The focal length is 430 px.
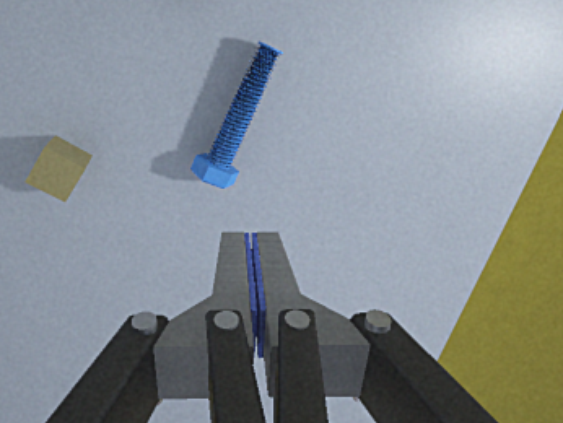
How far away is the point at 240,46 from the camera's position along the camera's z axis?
240 millimetres

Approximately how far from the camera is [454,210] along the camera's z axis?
32.7cm

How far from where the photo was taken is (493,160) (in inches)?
12.44

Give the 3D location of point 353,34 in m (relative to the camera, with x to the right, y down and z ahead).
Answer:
(0.042, -0.105, 0.253)

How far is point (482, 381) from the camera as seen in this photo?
1.485 metres

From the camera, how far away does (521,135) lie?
1.025 feet

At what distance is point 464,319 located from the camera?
4.417 feet

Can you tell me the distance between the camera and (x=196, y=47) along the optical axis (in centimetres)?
23.4

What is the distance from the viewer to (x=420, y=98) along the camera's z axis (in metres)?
0.282

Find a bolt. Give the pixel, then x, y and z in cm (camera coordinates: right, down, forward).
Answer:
[236, 122], at (-2.6, -5.1, 24.0)

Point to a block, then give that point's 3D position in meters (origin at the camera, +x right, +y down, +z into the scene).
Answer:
[59,168], at (-0.122, -0.024, 0.221)
